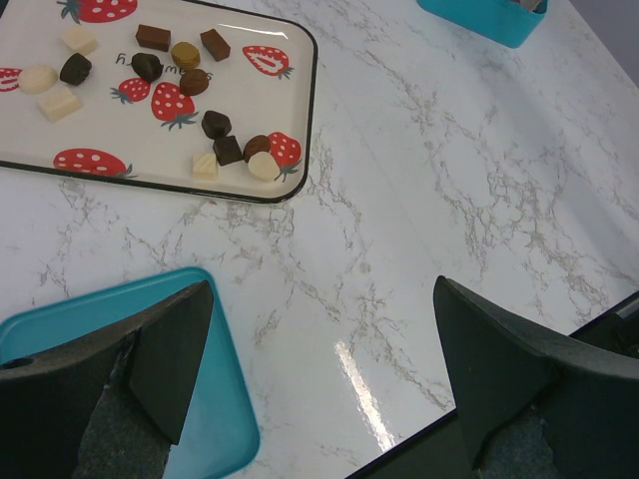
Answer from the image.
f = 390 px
To approach the chocolate seen at (212, 39) from its side facing toward the gripper, should you come in from the right or left, in the camera's view?
Answer:
right
To line up the gripper with the chocolate seen at (212, 39), which way, right or left, should the chocolate seen at (212, 39) be moved in the camera's view?
Answer:
right
